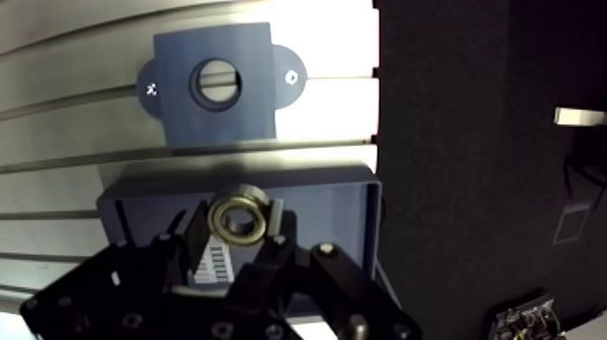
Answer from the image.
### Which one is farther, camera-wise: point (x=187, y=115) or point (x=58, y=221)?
Point (x=58, y=221) is further away.

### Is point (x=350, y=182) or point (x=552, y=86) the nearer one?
Point (x=350, y=182) sits closer.

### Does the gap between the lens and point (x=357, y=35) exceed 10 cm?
yes

